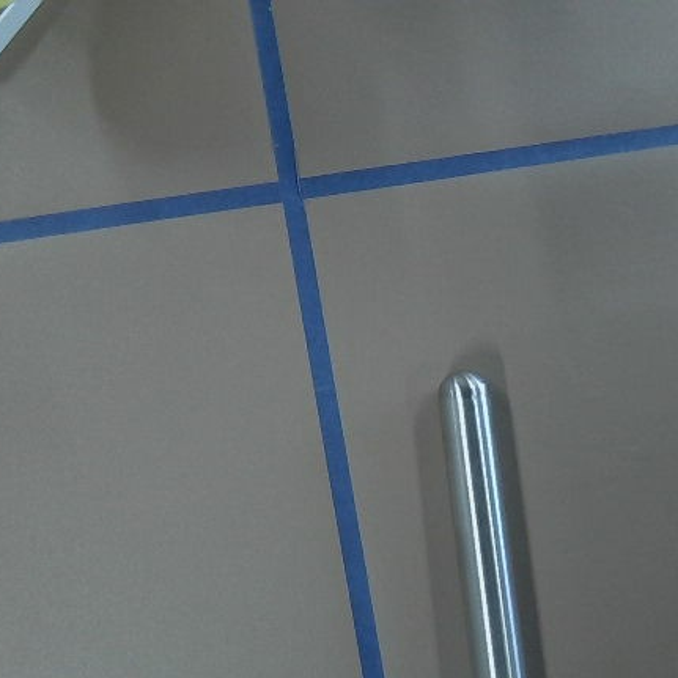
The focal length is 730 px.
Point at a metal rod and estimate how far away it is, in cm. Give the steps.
Position in the image: (464, 401)
Opposite edges: (461, 567), (509, 562)
Size in pixels = √((509 - 461)² + (567 - 562)²) = 48 px
Actual size ≈ 2.2 cm
Depth = focal length × actual size / size in pixels = 730 × 2.2 / 48 = 33.5 cm
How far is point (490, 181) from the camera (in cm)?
34.7
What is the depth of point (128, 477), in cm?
33.4
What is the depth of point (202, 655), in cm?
33.8
